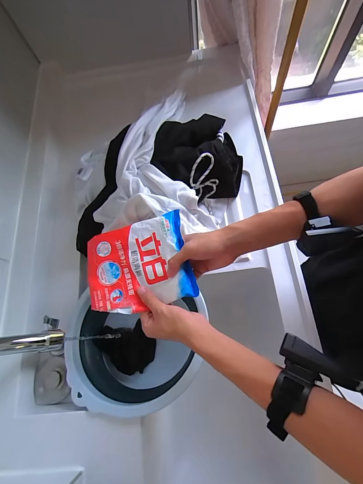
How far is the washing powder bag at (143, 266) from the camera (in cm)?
42.8
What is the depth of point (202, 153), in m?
0.522
